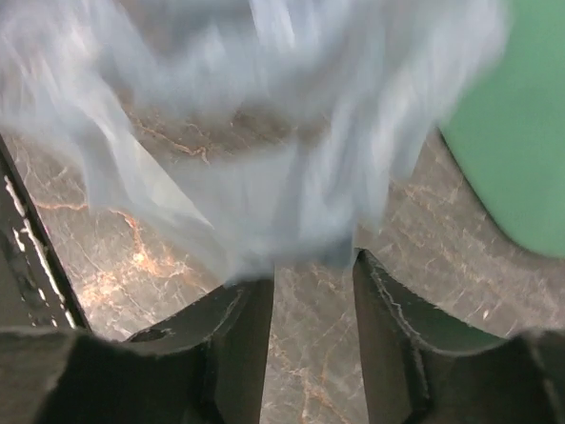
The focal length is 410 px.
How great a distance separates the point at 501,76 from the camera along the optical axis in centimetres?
21.5

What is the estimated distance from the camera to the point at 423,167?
0.980ft

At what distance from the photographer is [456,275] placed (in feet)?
0.91

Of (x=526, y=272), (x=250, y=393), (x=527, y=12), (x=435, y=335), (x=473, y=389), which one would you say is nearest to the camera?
(x=473, y=389)

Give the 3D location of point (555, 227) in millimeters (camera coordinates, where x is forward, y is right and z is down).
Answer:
(233, 164, 9)

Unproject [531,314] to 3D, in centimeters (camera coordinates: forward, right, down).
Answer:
(27.2, 17.4, 7.2)

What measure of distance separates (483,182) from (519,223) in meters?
0.04

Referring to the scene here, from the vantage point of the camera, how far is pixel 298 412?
251mm

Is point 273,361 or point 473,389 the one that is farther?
point 273,361

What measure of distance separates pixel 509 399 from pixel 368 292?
0.07 metres

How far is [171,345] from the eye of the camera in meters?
0.07

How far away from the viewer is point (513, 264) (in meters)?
0.28

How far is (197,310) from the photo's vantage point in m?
0.09

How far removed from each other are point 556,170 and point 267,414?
0.22 metres

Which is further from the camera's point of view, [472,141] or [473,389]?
[472,141]

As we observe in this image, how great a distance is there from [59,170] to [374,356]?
260 millimetres

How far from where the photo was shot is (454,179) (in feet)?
0.97

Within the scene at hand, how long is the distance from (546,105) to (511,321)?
0.15m

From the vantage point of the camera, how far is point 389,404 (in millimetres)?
80

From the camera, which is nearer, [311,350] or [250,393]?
[250,393]

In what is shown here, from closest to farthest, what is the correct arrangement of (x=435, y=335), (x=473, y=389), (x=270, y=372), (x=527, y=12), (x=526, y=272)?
(x=473, y=389) < (x=435, y=335) < (x=527, y=12) < (x=270, y=372) < (x=526, y=272)

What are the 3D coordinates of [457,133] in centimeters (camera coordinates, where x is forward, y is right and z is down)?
(28.0, 12.4, -5.5)

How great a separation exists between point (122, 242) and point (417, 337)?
24.0 centimetres
